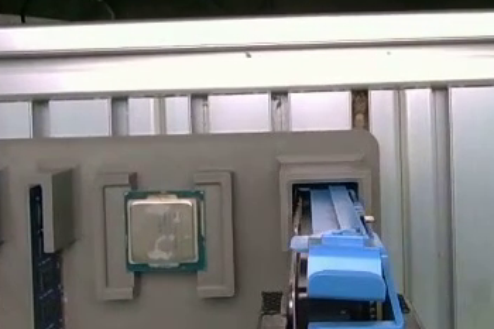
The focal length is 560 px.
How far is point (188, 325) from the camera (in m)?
0.271
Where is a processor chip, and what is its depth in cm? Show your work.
Pixel: (163, 219)
Edges: (163, 193), (165, 269)
Span in the image = √((165 - 163)² + (269 - 193)²) = 76 px
Actual span ≈ 3.6 cm
Distance from the camera = focal length × actual span / span in the image = 560 × 3.6 / 76 = 26.5 cm
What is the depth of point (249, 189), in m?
0.270
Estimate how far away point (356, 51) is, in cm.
28.0
